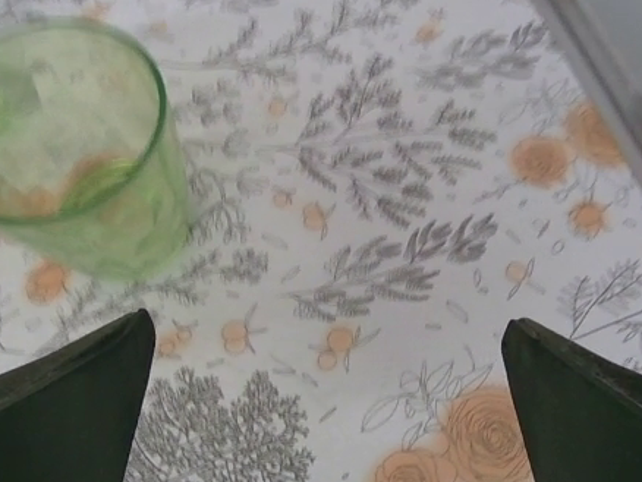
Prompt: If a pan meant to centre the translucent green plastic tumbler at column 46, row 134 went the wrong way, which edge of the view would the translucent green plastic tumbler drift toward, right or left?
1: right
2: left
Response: 2: left

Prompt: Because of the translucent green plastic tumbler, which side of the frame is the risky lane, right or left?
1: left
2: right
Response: 1: left

